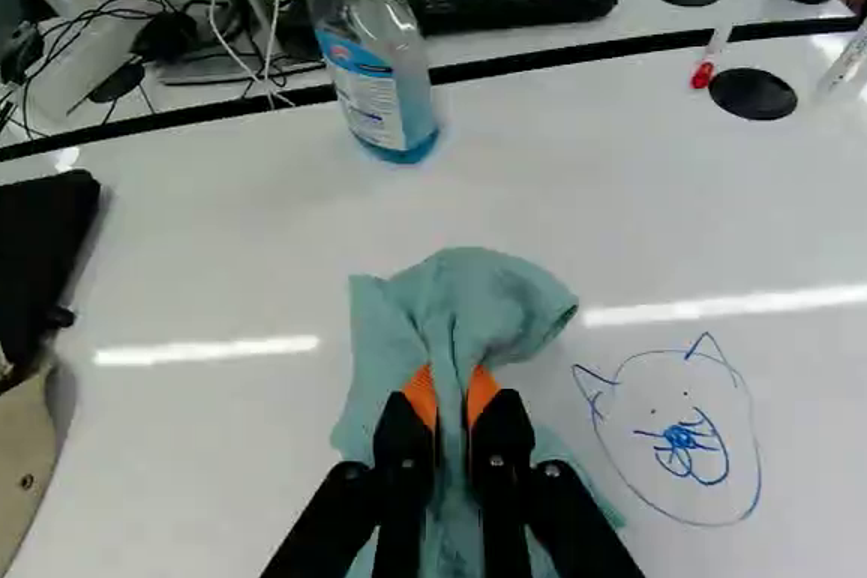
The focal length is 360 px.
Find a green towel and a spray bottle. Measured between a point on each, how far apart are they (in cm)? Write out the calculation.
Green towel: at (473, 298), depth ≈ 19.3 cm
Spray bottle: at (383, 71), depth ≈ 30.7 cm
Gap across the image ≈ 21.3 cm
Depth gap = 30.7 − 19.3 = 11.4 cm
Total distance = √(gap across the image² + depth gap²) = √(21.3² + 11.4²) = 24.2 cm
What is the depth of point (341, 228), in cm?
36.0
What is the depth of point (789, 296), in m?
0.285
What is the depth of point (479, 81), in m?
0.438
